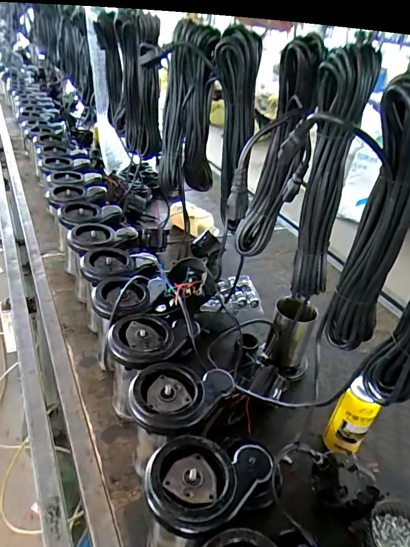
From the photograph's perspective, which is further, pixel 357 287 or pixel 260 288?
pixel 260 288

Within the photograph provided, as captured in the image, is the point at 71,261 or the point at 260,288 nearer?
the point at 71,261

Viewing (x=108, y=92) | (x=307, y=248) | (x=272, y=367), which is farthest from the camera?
(x=108, y=92)

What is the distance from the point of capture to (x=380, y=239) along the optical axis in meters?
0.457

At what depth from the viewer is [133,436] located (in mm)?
724

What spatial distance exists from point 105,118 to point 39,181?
0.390 meters

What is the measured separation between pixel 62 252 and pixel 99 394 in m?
0.558

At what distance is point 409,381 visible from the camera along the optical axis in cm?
45.9

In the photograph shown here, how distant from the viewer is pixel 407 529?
0.629 metres

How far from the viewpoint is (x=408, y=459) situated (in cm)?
77.8

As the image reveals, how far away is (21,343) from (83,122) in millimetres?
1549

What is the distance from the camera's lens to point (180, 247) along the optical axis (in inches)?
52.04

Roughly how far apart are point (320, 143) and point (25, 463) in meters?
1.502

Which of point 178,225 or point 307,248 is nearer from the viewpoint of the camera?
point 307,248

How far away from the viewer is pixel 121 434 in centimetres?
73.0

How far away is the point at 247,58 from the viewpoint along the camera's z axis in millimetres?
630

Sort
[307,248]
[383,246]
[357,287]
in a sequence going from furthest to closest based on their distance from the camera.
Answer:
1. [307,248]
2. [357,287]
3. [383,246]

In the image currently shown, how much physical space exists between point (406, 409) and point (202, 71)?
0.853 m

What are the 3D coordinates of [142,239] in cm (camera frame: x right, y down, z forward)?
(-19.5, -10.6, 123.8)

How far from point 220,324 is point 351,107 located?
0.603m

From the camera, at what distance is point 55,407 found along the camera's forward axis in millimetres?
1486

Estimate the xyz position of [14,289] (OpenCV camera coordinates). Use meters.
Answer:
(-0.489, 0.040, 1.021)

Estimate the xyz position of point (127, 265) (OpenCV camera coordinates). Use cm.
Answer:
(-17.7, -1.7, 90.2)
